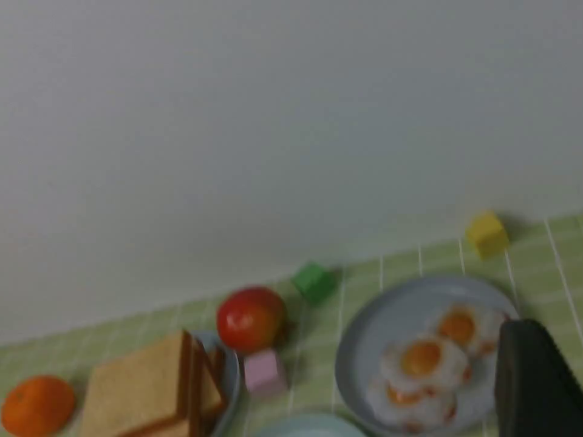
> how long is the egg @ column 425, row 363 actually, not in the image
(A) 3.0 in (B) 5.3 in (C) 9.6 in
A
